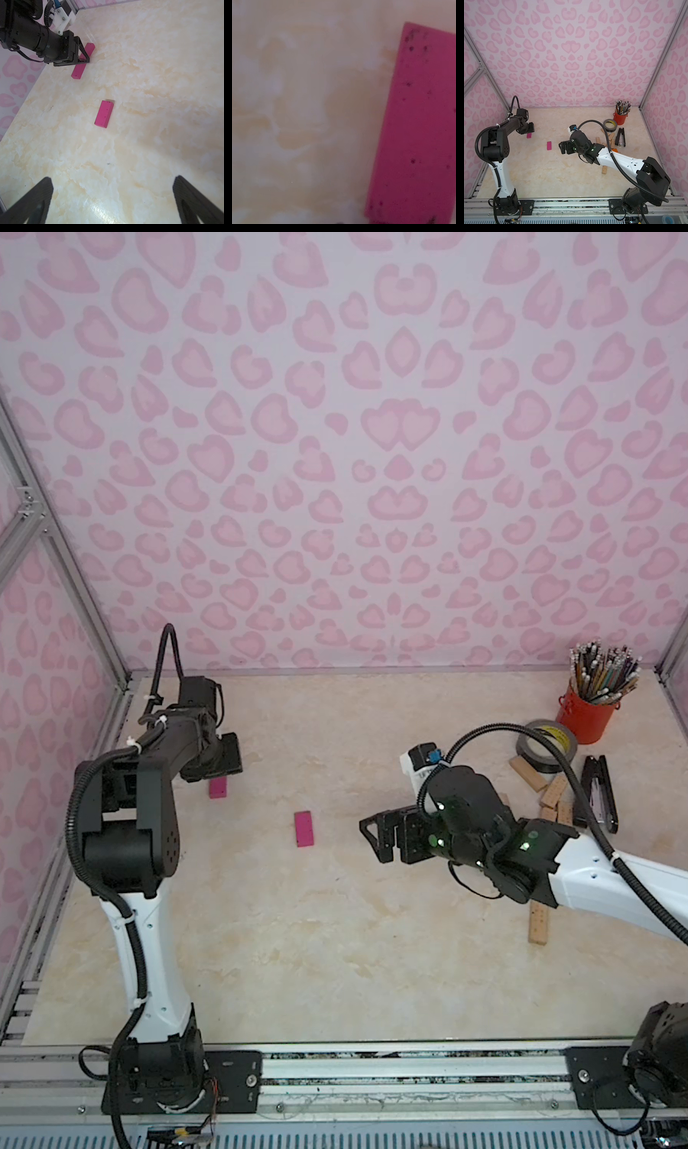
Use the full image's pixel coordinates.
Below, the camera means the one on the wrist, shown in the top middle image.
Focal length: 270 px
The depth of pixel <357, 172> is 106mm.
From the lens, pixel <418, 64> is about 81mm away.
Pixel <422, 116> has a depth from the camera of 83mm.
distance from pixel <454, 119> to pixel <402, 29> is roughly 36mm
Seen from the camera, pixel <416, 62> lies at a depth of 81mm.
